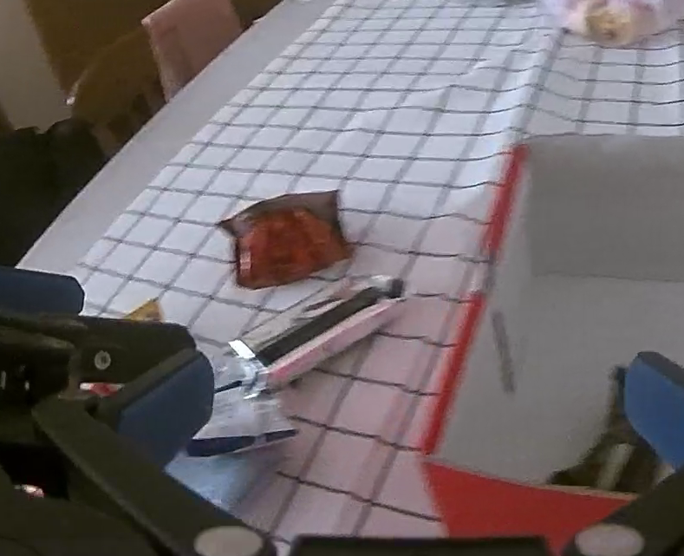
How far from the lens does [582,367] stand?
360mm

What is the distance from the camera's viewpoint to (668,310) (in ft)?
1.20

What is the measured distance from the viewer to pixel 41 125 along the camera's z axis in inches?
85.65

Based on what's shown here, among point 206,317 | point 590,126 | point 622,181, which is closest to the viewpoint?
point 622,181

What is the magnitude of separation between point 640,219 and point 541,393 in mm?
120

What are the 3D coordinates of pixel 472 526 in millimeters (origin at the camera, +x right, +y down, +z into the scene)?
(54, 110, 265)

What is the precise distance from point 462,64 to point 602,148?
36.4 cm

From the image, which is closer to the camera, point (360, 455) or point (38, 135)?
point (360, 455)

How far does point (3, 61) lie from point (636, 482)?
232.3cm

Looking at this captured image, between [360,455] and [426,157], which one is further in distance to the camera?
[426,157]

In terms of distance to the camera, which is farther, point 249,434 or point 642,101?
point 642,101

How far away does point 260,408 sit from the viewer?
364 millimetres

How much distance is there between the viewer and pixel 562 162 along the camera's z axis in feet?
1.16

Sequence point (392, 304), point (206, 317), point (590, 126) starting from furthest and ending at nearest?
1. point (590, 126)
2. point (206, 317)
3. point (392, 304)

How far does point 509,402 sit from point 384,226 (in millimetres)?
192

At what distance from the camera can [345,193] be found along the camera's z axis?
54.4 cm

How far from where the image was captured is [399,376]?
0.39 metres

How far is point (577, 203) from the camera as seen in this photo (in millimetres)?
368

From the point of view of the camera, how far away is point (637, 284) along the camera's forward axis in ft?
1.27

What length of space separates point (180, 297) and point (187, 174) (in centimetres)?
17.7

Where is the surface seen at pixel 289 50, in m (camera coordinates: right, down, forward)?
(-0.072, -0.290, 0.797)

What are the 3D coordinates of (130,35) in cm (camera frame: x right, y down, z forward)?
(-35.2, -37.8, 95.5)

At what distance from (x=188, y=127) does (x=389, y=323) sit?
15.97 inches
